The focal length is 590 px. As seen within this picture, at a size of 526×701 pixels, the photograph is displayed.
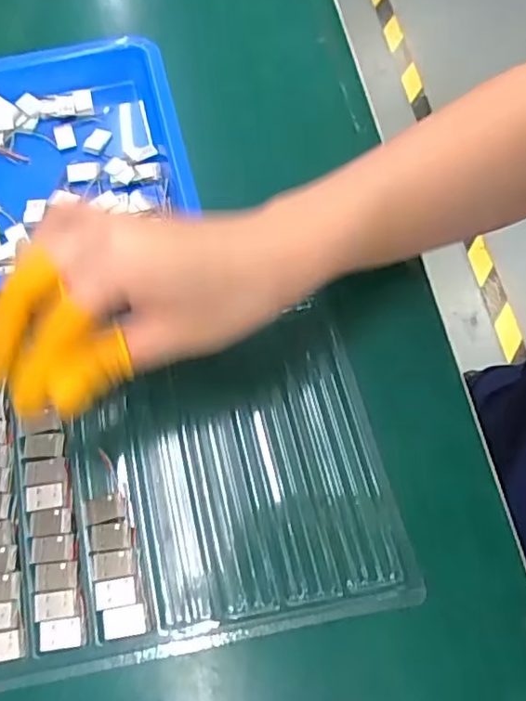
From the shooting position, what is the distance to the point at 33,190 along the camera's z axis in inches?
13.78

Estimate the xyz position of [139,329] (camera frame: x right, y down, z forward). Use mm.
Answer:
(-51, -8, 234)

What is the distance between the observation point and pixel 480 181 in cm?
31.7

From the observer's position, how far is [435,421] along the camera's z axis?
318 mm

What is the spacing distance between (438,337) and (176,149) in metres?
0.191

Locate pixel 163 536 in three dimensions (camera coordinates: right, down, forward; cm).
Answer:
(-4.9, 9.0, 27.6)

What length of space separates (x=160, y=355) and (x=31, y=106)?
235mm

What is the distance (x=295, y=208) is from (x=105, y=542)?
0.583ft

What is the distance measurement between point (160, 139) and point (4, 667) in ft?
0.997

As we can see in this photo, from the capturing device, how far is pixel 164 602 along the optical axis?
262mm

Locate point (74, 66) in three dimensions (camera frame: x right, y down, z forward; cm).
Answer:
(-12.4, -18.5, 37.4)

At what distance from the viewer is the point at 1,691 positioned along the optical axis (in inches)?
9.61

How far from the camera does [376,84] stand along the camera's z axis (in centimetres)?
142.1

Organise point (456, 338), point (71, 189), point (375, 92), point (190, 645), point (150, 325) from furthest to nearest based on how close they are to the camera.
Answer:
point (375, 92), point (456, 338), point (71, 189), point (190, 645), point (150, 325)

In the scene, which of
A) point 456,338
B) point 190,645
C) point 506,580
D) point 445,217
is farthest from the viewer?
point 456,338

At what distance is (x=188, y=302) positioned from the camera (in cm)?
23.4

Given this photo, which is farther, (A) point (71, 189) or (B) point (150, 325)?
(A) point (71, 189)

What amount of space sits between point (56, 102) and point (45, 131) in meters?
0.022

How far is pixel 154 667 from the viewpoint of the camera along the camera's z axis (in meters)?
0.256

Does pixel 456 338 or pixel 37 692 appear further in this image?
pixel 456 338

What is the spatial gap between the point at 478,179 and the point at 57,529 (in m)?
0.272

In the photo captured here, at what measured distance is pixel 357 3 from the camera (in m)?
1.563

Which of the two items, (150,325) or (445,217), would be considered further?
(445,217)
